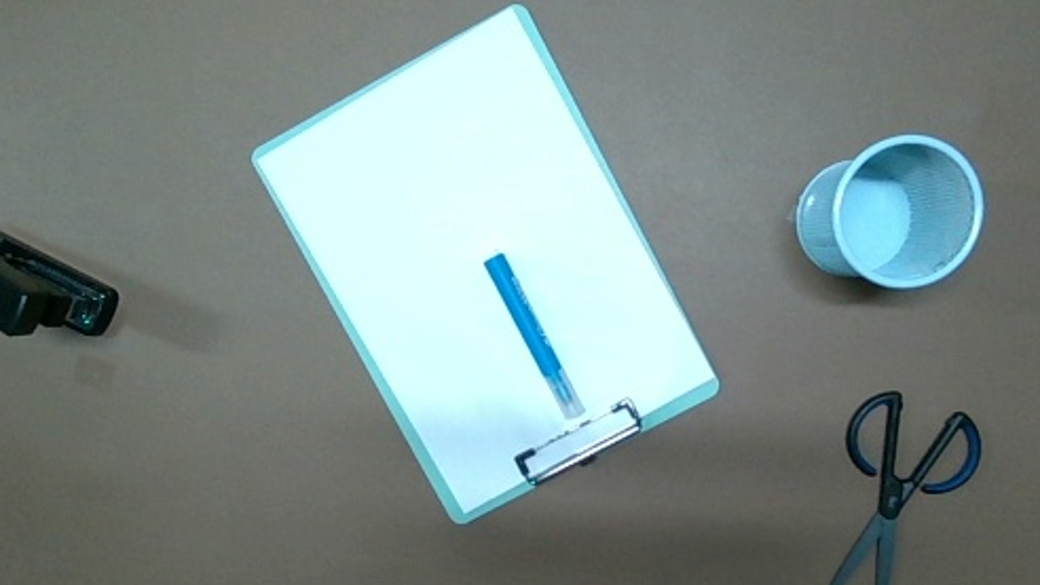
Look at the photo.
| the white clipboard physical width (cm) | 22.0 |
